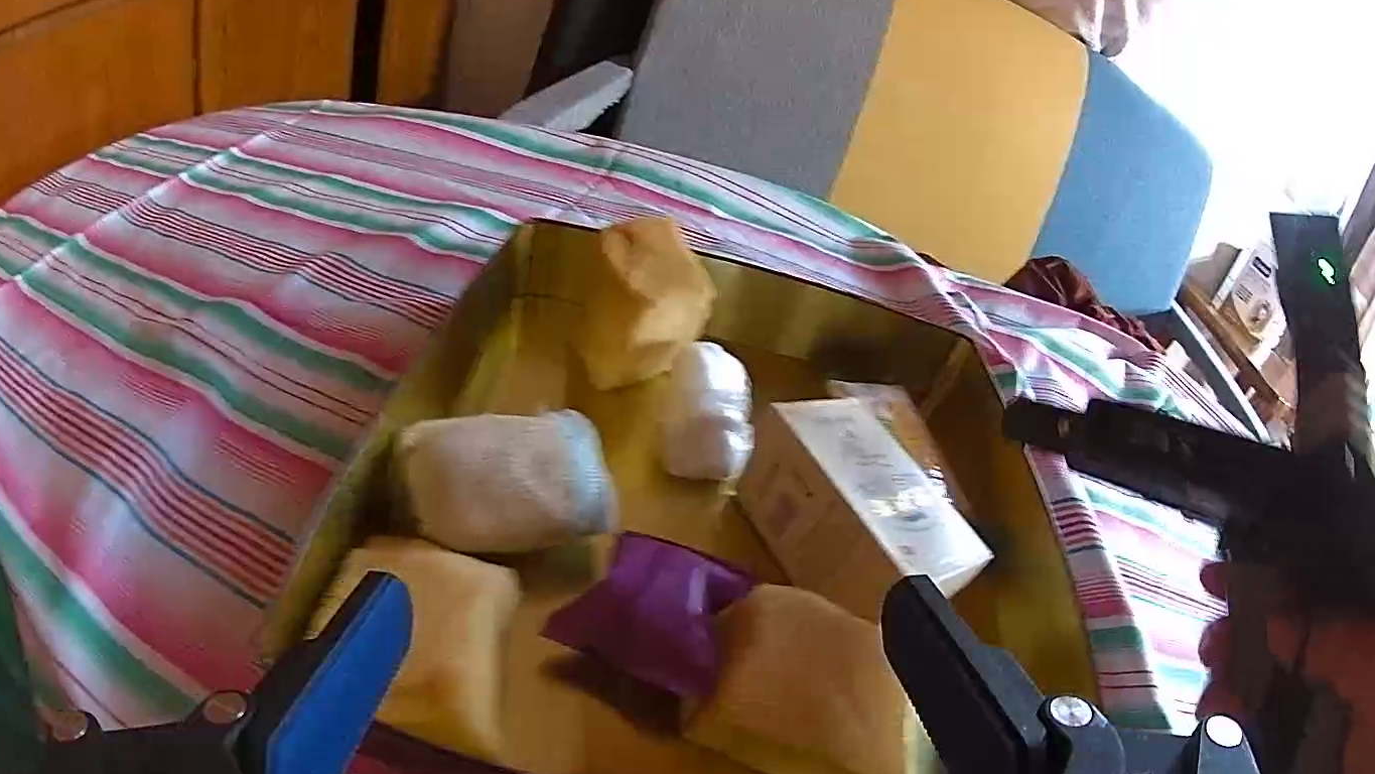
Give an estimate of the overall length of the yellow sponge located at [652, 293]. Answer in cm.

around 8.3 centimetres

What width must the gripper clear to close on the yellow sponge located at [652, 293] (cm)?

around 5.8 centimetres

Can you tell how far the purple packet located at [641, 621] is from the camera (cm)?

around 18.1 centimetres

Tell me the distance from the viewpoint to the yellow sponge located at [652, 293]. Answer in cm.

around 27.0 centimetres

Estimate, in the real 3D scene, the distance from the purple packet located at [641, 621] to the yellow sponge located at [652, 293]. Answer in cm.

around 14.5 centimetres

